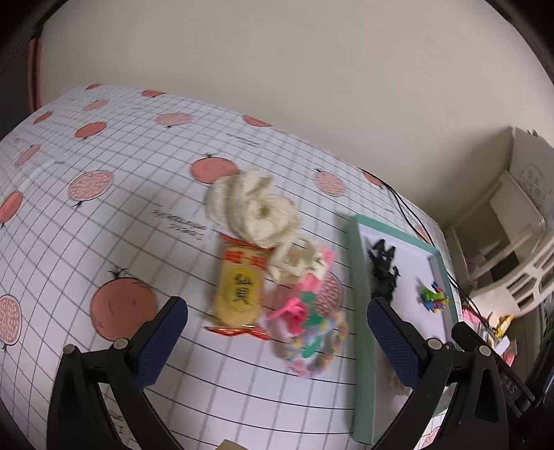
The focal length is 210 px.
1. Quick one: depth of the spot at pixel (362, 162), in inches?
18.7 in
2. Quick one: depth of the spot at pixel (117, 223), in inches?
7.3 in
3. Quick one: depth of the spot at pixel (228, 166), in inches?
11.7 in
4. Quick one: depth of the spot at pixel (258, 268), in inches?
7.6 in
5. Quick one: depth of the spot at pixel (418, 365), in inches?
2.2 in
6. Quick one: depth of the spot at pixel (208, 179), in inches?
10.6 in
